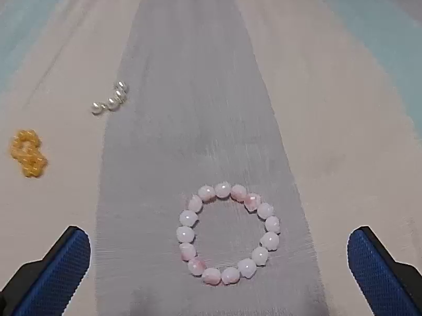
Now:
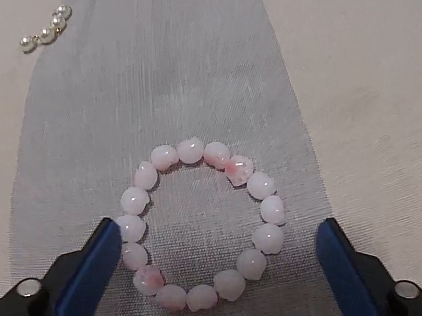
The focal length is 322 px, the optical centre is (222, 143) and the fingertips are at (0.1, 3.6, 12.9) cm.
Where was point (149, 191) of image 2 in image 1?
[197, 213]
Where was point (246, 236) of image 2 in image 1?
[256, 240]
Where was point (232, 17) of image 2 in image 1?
[246, 101]
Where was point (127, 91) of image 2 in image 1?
[178, 150]
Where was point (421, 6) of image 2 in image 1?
[384, 88]
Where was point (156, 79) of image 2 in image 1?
[197, 144]
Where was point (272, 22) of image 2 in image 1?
[273, 105]
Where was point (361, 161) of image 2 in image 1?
[329, 198]
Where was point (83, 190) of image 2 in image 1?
[151, 212]
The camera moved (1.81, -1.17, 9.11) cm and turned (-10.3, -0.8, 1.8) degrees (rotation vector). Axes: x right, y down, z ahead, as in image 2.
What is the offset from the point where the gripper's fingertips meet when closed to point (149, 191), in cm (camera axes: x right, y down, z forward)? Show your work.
Match in image 1: (197, 213)
Lens distortion: small
Without the rotation = (197, 213) rotated by (10.3, 0.8, -1.8) degrees = (203, 155)
Shift in x = 203 − 149 = 54 px
Pixels from centre = 203 − 222 = -19 px
Depth = (focal length × move right − pixels from centre × move ahead) / shift = (322 × 1.81 − (-19) × 9.11) / 54 = (582.82 − (-173.09)) / 54 = 755.91 / 54 = 14.0 cm
Right of the camera = (x − centre x) × depth / focal length = (149 − 222) × 14.0 / 322 = -3.2 cm
Down from the camera = (y − centre y) × depth / focal length = (191 − 143) × 14.0 / 322 = 2.1 cm
Offset = (right, down, depth) − fingertips = (-3.2, 2.1, 14.0) − (0.1, 3.6, 12.9) = (-3.3, -1.5, 1.1) cm
Between the fingers? maybe
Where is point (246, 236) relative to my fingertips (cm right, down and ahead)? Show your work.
Match in image 1: (256, 240)
Lens distortion: small
Without the rotation = (256, 240) rotated by (10.3, 0.8, -1.8) degrees = (261, 178)
Shift in y = 178 − 236 = -58 px
Pixels from centre = 178 − 143 = 35 px
Depth = (focal length × move down − pixels from centre × move ahead) / shift = (322 × (-1.17) − 35 × 9.11) / (-58) = (-376.74 − 318.85) / (-58) = -695.59 / (-58) = 12.0 cm
Right of the camera = (x − centre x) × depth / focal length = (246 − 222) × 12.0 / 322 = 0.9 cm
Down from the camera = (y − centre y) × depth / focal length = (236 − 143) × 12.0 / 322 = 3.5 cm
Offset = (right, down, depth) − fingertips = (0.9, 3.5, 12.0) − (0.1, 3.6, 12.9) = (0.8, -0.1, -0.9) cm
Between the fingers? yes
